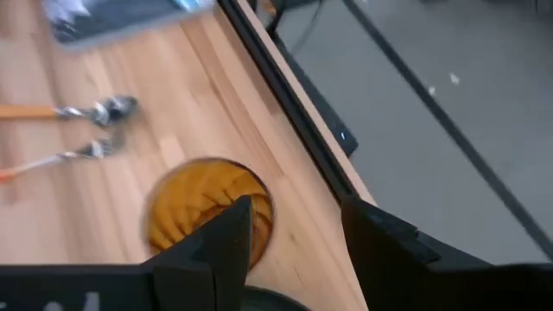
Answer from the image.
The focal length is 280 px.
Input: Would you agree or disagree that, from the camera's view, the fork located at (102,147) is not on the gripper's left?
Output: Disagree.
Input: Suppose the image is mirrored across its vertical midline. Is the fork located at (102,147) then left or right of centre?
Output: Right.
